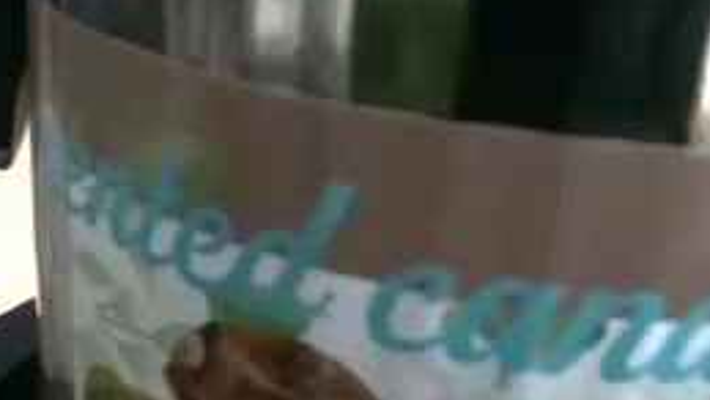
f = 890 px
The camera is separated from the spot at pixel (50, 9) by 6.0 centimeters.
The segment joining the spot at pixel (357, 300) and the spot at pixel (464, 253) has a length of 0.7 centimeters.
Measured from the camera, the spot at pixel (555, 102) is 4.9 centimeters away.
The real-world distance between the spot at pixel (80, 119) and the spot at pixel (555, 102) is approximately 3.2 centimeters.
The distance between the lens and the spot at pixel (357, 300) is 5.4 centimeters.
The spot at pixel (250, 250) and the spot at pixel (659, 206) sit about 2.5 centimeters from each other.
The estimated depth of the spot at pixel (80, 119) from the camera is 6.0 centimeters.
